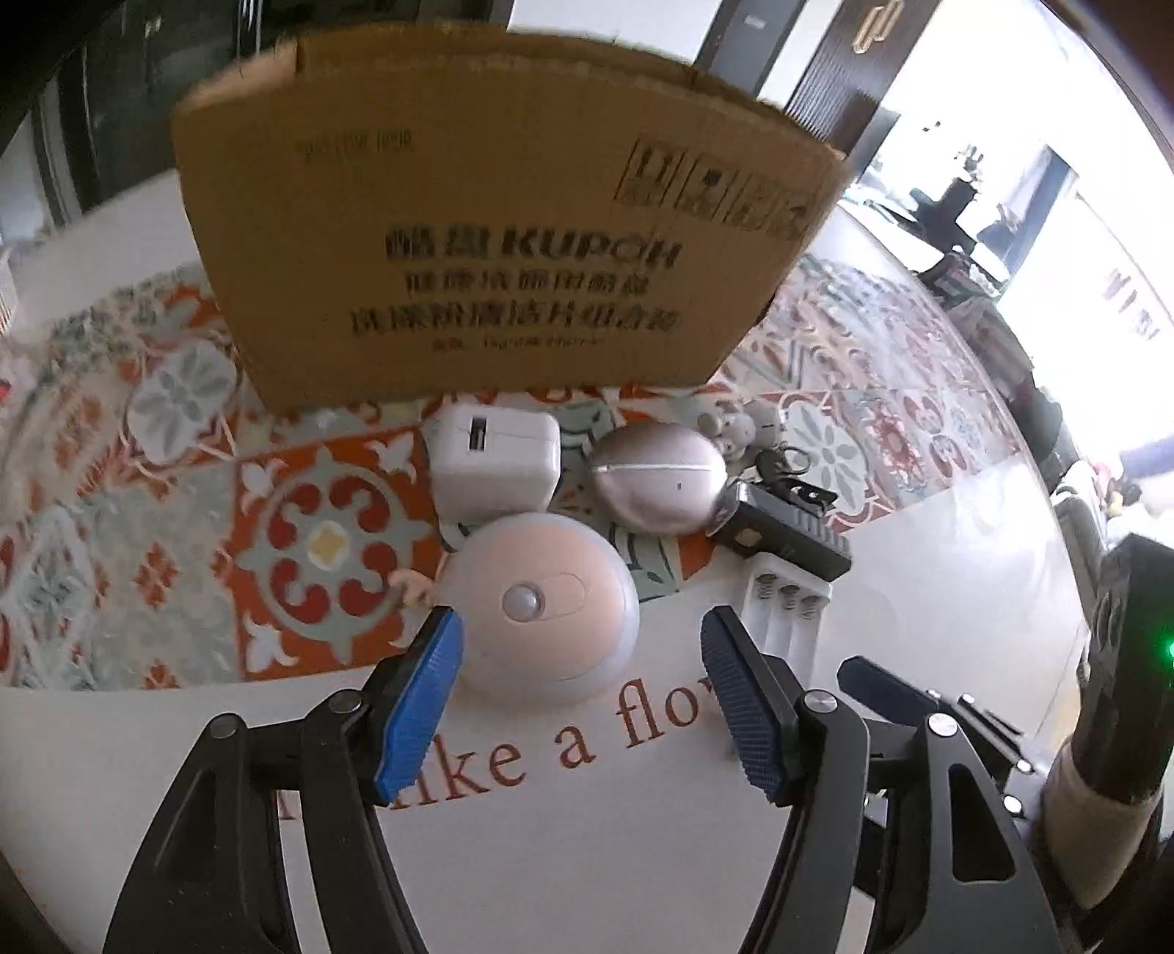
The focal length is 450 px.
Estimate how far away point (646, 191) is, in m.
0.12
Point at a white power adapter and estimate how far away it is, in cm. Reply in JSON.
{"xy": [495, 461], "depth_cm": 14.7}
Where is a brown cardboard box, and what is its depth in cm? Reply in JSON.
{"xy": [417, 210], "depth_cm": 10.8}
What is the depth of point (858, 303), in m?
0.38
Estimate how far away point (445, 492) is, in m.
0.15
